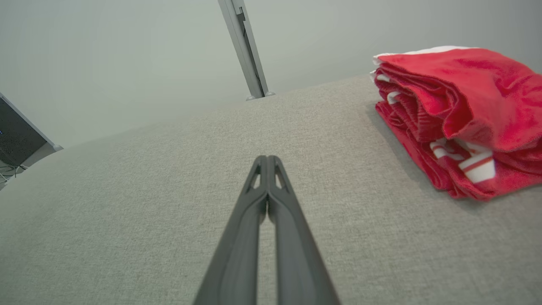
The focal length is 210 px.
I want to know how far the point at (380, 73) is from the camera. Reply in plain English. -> About 23.3 centimeters from the camera.
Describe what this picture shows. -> A gripper points across a light grey surface towards a pale wall, with a folded bundle of red and white fabric off to one side.
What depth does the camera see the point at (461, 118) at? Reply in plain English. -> Roughly 13.5 centimeters.
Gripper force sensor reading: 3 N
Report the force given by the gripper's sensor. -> The gripper's force sensor reads 3 N.
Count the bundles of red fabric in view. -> There is one bundle of red fabric.
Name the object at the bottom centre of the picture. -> It is a dark grey gripper with its fingers meeting at a narrow tip.
